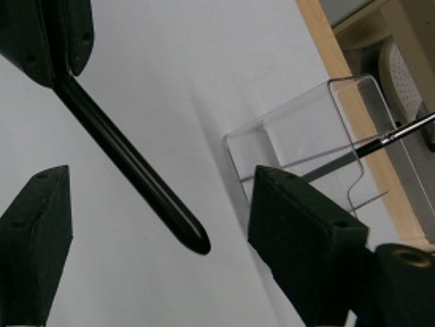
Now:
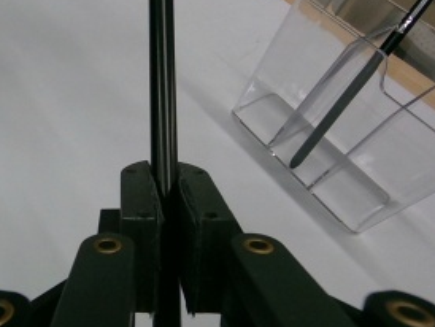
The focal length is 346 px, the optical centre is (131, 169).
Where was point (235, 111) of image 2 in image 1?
[227, 138]
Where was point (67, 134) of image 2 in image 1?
hidden
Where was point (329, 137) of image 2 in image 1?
hidden
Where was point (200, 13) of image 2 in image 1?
[231, 17]
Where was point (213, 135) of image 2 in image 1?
[201, 155]
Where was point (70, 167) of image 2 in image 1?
[71, 153]
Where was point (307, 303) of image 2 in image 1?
on the gripper
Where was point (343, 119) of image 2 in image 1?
hidden
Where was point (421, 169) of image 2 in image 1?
hidden
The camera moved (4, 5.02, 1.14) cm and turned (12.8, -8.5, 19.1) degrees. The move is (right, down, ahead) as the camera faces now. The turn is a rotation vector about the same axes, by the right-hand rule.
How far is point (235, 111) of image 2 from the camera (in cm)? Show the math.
Match in image 1: (227, 138)
Lens distortion: small
With the camera's turn undone = (227, 138) rotated by (-12.8, 8.5, -19.1) degrees = (280, 175)
Disparity in y = 175 − 111 = 64 px
Pixels from centre = 175 − 169 = 6 px
Depth = (focal length × move down − pixels from centre × move ahead) ÷ disparity = (346 × 5.02 − 6 × 1.14) ÷ 64 = (1736.92 − 6.84) ÷ 64 = 1730.08 ÷ 64 = 27.0 cm
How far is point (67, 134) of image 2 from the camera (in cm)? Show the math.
Match in image 1: hidden, so can't triangulate
Depth ≈ 23.8 cm
